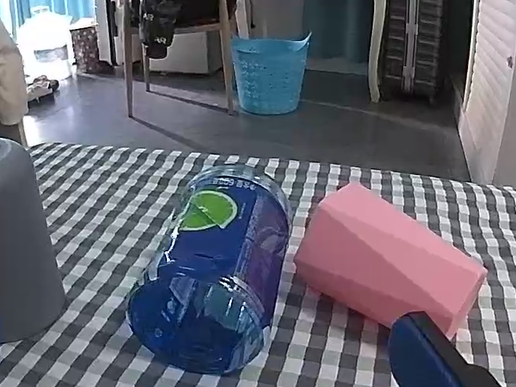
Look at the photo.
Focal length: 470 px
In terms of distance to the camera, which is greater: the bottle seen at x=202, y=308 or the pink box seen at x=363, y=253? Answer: The pink box
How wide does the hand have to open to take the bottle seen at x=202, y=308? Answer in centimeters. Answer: 5.8 centimeters
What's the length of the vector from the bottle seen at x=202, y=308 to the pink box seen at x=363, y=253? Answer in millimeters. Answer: 91 millimeters
